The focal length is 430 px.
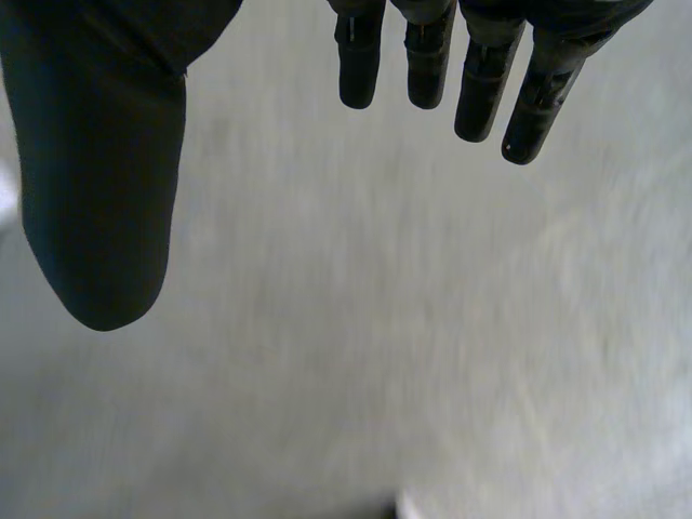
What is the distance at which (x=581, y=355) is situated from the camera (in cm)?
99.3

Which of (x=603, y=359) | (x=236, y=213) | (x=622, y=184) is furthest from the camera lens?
(x=603, y=359)

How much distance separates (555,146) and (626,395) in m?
0.759

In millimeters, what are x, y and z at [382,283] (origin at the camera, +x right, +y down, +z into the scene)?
(72, 51, 779)

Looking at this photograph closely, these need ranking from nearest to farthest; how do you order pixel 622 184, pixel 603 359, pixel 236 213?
1. pixel 236 213
2. pixel 622 184
3. pixel 603 359

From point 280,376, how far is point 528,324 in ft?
1.741

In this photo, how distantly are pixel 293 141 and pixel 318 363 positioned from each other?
0.423 meters

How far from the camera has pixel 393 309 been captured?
808mm

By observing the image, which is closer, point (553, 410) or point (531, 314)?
point (531, 314)

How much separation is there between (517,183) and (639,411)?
84.1 cm

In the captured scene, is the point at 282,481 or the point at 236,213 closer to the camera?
the point at 236,213

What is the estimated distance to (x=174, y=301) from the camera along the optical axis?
69.9 cm

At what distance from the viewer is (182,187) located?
2.061 ft

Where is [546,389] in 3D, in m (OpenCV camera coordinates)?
(0.489, 0.321, 1.014)

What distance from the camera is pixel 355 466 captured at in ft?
3.181

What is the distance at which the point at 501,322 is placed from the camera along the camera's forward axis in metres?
0.888

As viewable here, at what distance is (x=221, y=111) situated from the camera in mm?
596

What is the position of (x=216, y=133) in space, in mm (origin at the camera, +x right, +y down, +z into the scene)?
(-179, -175, 607)

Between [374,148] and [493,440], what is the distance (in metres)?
0.799

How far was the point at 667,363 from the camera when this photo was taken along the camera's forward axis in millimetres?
1089

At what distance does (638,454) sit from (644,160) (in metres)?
0.929

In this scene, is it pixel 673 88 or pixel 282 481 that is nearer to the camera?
pixel 673 88

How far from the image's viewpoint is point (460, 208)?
0.750 metres
